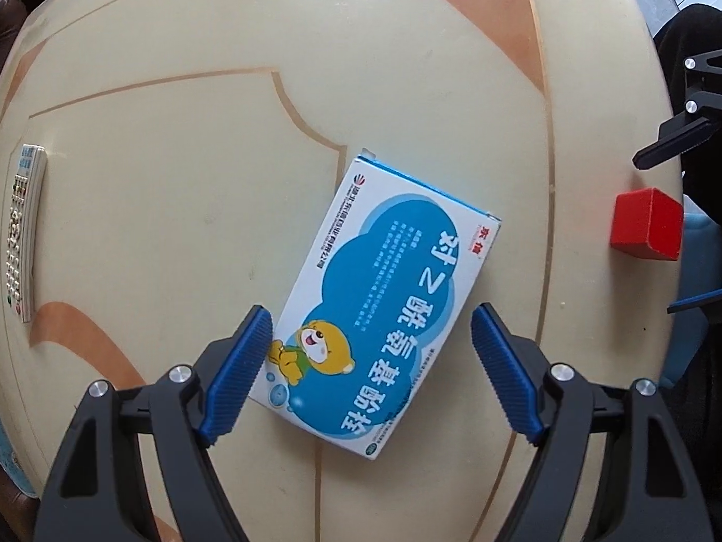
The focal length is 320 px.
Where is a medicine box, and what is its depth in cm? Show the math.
Position in the image: (383, 309)
Opposite edges: (299, 274), (443, 344)
Span in the image = √((443 - 299)² + (344 - 274)²) = 160 px
Real span ≈ 6.0 cm
Distance from the camera = focal length · real span / span in the image = 320 · 6.0 / 160 = 12.0 cm
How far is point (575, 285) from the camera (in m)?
0.133
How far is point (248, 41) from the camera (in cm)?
14.2
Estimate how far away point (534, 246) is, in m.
0.134
